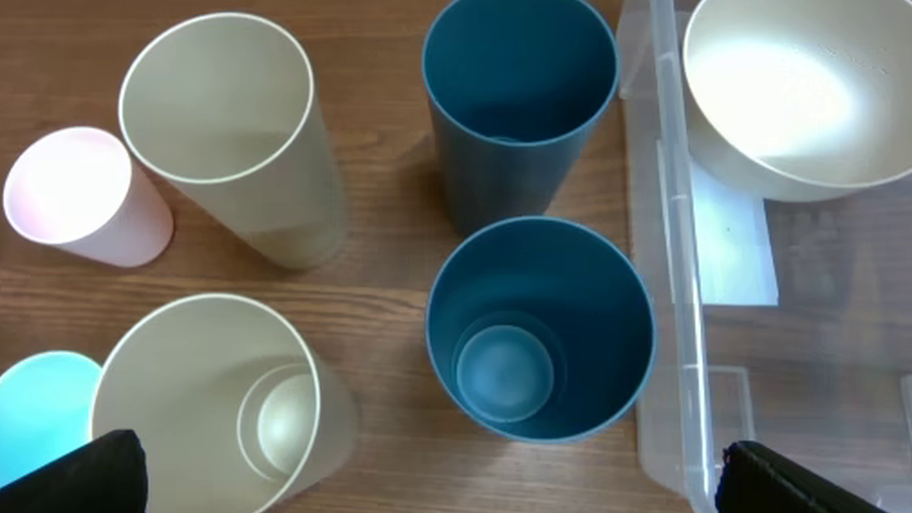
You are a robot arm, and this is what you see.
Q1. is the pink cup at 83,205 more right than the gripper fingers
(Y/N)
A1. N.

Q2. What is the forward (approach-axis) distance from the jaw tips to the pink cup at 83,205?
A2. 10.7 inches.

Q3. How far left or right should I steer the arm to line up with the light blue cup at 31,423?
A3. Left by 9.3 inches.

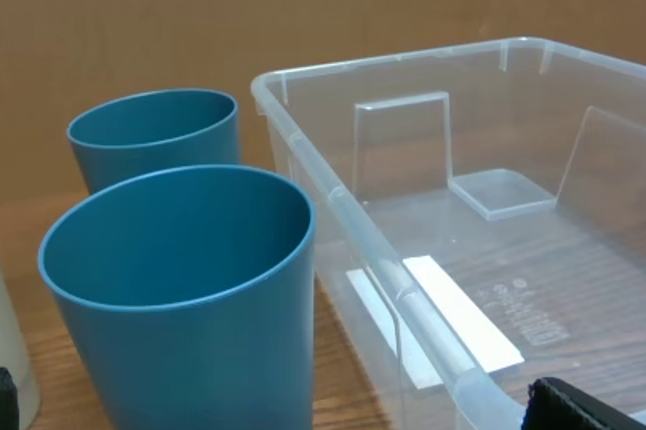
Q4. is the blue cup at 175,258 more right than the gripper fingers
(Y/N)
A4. N.

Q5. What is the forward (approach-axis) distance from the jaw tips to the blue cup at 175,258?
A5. 4.7 inches.

